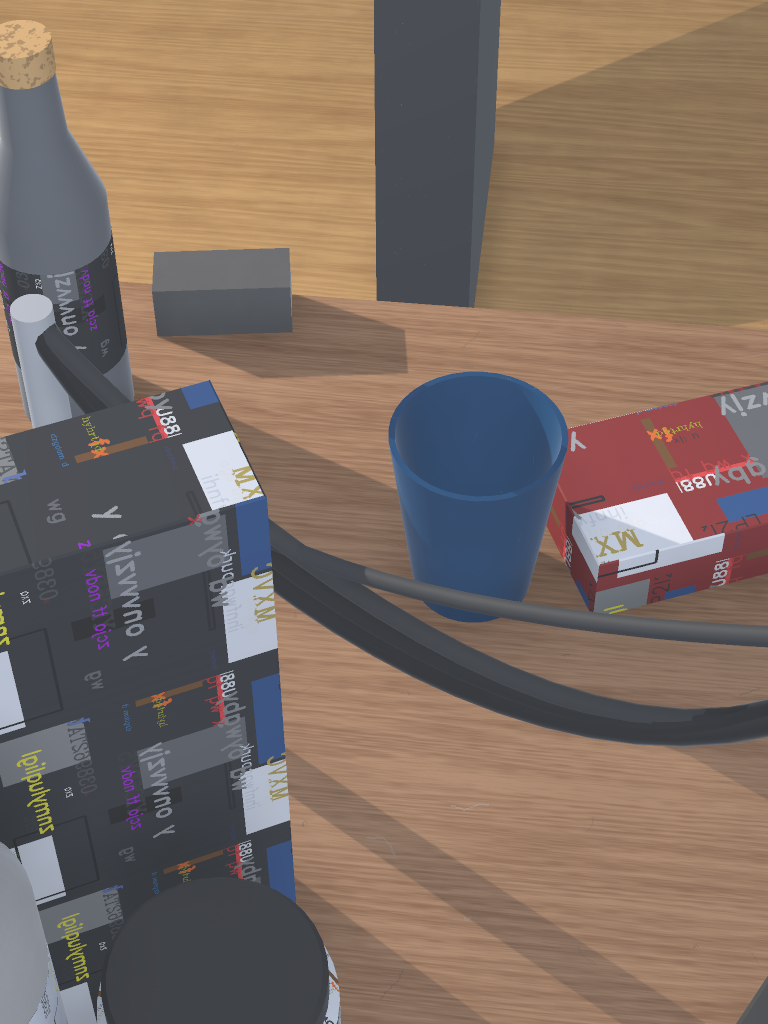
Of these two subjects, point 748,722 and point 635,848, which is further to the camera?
point 635,848

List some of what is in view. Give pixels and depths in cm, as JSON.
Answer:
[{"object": "bottle", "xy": [54, 212], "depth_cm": 93.8}, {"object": "block", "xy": [222, 292], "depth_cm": 107.5}]

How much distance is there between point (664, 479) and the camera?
38.12 inches

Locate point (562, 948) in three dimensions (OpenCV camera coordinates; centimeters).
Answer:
(7.7, 18.7, 84.2)

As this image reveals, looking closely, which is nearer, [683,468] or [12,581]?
[12,581]

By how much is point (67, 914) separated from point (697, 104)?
205.7cm

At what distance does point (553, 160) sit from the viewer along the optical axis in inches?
99.62

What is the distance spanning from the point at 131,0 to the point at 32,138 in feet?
6.39

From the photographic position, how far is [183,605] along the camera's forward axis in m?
0.64

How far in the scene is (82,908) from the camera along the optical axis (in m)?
0.75

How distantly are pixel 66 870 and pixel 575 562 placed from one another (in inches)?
13.31

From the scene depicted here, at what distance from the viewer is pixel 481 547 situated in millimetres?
907

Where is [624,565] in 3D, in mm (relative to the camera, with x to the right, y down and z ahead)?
(115, 26, 938)

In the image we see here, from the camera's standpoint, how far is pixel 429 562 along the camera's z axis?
93.1 centimetres

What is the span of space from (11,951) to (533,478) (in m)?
0.40

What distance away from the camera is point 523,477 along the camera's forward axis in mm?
956

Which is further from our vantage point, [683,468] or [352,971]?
[683,468]

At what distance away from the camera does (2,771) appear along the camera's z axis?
0.67 meters
